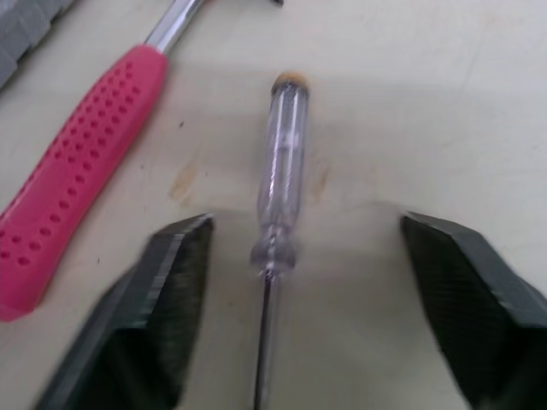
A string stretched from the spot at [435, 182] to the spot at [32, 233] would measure 125 mm.
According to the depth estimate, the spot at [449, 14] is 142 mm from the camera.
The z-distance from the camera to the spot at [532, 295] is 58 mm.
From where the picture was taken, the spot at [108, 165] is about 111 mm away.
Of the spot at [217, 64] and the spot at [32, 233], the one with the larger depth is the spot at [217, 64].
